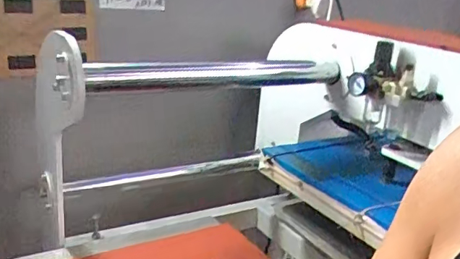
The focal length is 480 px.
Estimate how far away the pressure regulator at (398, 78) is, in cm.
77.9
